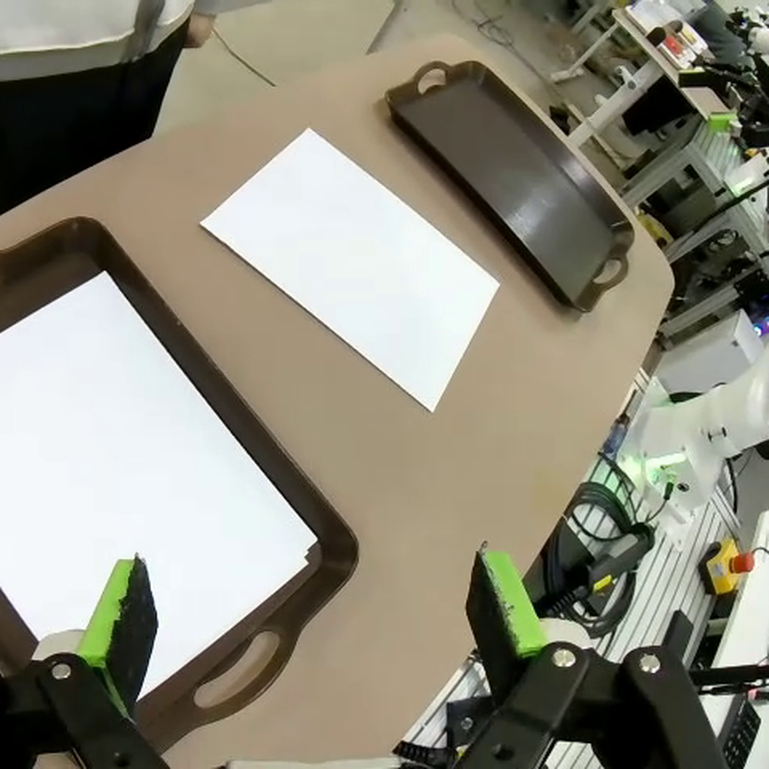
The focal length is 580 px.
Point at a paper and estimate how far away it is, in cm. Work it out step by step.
Pixel: (314, 223)
Edge pixels: (255, 175), (467, 347)
Apparent size = sqrt((467 - 255)^2 + (347 - 175)^2) = 273 px
Actual size ≈ 29.8 cm
Distance = focal length * actual size / apparent size = 580 * 29.8 / 273 = 63.3 cm
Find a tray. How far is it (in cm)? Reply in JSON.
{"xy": [516, 169], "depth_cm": 77.1}
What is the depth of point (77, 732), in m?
0.077
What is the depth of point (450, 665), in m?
0.498
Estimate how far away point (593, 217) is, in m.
0.815
